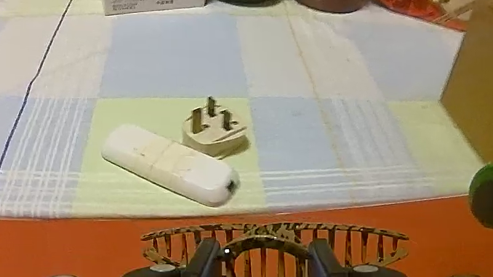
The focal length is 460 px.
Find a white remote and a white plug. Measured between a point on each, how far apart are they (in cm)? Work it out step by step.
White remote: at (153, 157), depth ≈ 35.6 cm
White plug: at (211, 130), depth ≈ 38.5 cm
Gap in the image plane ≈ 4.8 cm
Depth gap = 38.5 − 35.6 = 2.9 cm
Distance = √(gap in the image plane² + depth gap²) = √(4.8² + 2.9²) = 5.6 cm
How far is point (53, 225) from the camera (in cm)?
31.2
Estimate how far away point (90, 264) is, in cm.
29.4
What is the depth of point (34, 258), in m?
0.29
